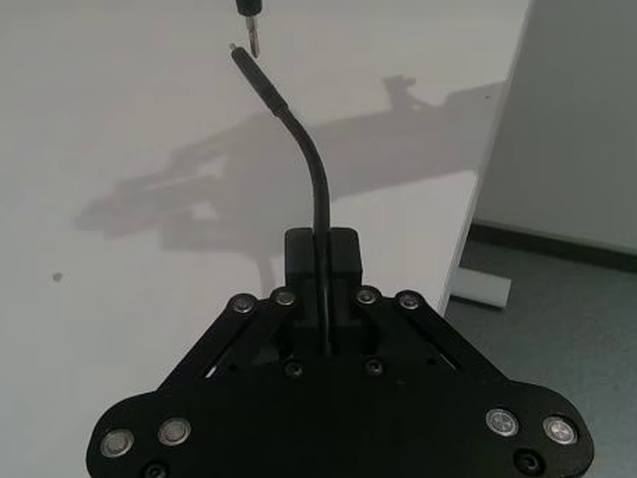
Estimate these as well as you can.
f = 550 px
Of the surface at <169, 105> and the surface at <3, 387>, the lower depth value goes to the surface at <3, 387>.
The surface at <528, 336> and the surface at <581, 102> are 17.4 inches apart.
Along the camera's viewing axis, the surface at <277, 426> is 4.1 inches out.
